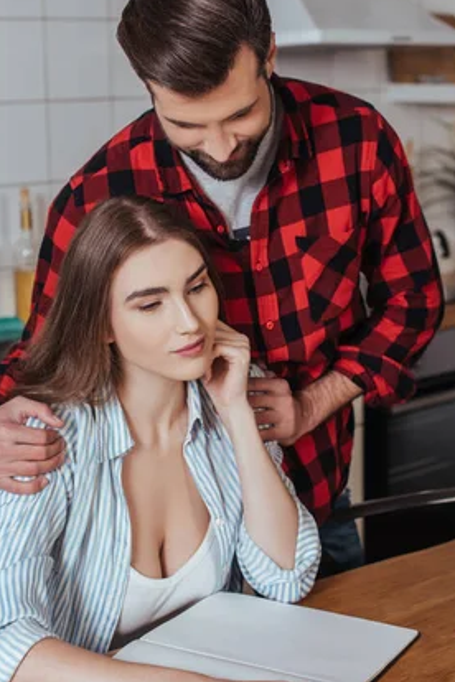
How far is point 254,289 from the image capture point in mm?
1931

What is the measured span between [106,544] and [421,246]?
738mm

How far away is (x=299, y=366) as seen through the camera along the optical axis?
2.00 meters

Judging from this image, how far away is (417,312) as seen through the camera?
2.06 metres

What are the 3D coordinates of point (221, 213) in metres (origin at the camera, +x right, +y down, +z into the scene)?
(-0.01, -0.19, 1.90)

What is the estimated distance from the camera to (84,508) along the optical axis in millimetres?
1610

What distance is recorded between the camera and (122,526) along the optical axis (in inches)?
64.5

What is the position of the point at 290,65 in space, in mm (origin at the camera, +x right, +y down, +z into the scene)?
(182, -790, 3693)

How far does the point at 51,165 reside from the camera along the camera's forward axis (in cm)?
324

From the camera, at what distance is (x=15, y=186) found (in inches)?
125

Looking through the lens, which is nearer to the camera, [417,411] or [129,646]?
[129,646]

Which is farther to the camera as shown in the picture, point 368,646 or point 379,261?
point 379,261

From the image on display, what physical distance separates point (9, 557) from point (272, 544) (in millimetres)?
370

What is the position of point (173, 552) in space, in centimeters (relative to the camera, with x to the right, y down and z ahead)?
(-7, 28, 171)

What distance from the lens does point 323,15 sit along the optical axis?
131 inches

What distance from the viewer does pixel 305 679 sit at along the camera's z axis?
1392mm

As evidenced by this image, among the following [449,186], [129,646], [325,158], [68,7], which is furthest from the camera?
[449,186]

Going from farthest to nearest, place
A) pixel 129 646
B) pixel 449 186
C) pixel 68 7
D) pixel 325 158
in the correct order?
pixel 449 186 > pixel 68 7 > pixel 325 158 > pixel 129 646

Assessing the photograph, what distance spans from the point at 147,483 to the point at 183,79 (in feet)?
1.73

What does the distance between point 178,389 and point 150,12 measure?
0.49m

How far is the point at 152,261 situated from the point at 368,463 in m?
1.84

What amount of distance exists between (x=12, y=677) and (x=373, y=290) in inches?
37.9

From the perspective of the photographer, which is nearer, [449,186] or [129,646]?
[129,646]
